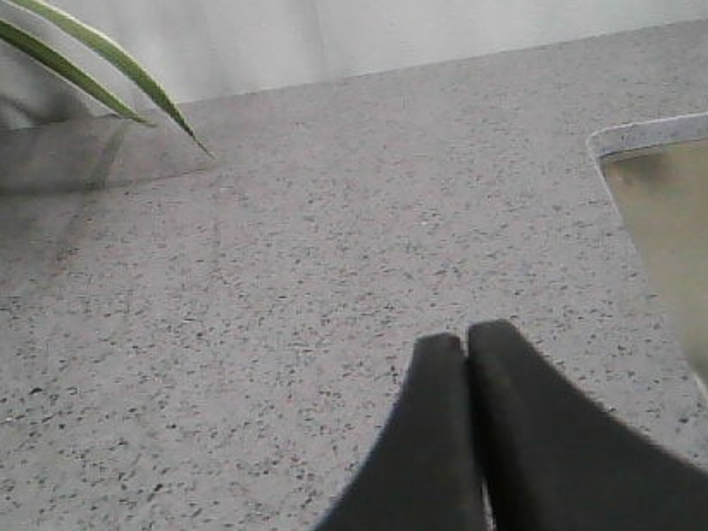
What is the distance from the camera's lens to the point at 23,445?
302 mm

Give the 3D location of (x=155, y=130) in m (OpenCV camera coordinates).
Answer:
(-0.137, -0.094, 0.592)

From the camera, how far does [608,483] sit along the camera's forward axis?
0.076 metres

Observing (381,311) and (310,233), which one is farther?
(310,233)

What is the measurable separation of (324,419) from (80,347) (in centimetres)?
12.7

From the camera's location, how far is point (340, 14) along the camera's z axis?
2.075 feet

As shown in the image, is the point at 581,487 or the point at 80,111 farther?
the point at 80,111

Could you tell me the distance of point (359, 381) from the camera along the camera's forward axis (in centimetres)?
29.1

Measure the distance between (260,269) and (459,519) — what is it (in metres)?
0.310

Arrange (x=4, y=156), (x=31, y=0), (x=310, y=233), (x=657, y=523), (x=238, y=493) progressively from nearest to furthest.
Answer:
(x=657, y=523)
(x=238, y=493)
(x=310, y=233)
(x=31, y=0)
(x=4, y=156)

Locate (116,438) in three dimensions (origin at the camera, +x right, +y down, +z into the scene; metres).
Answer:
(-0.079, 0.058, 0.294)

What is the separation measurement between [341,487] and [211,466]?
0.047 meters

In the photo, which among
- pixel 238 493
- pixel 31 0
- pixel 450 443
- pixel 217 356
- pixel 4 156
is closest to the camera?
pixel 450 443

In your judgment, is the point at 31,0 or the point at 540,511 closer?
the point at 540,511

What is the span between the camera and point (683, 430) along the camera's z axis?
24.2cm

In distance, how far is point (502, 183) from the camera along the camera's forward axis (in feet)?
1.338

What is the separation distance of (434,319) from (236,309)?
0.291 ft

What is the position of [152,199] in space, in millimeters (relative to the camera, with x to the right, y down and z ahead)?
(-114, -38, 486)

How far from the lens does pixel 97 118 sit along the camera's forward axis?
65.5 cm

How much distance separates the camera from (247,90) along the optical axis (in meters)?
0.663

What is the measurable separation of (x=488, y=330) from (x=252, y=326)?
0.768 ft

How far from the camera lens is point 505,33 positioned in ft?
2.050
